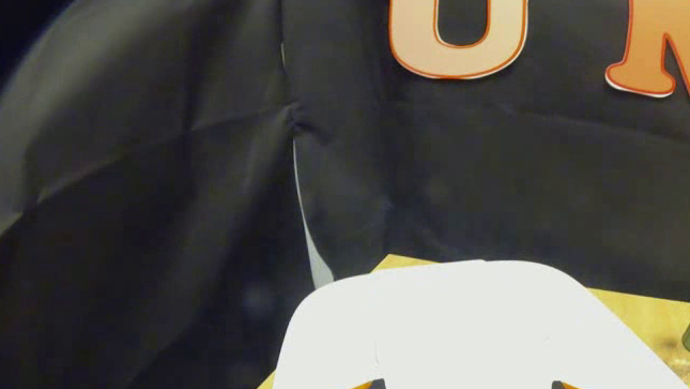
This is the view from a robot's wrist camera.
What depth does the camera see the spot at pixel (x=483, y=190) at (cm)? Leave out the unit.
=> 61.1
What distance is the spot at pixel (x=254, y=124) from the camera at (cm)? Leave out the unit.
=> 79.1
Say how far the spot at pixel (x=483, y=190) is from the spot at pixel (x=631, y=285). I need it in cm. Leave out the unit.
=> 36.6
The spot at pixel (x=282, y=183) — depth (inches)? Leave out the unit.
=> 34.6
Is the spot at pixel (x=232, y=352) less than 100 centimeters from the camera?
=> Yes
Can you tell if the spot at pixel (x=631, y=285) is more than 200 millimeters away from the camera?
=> Yes
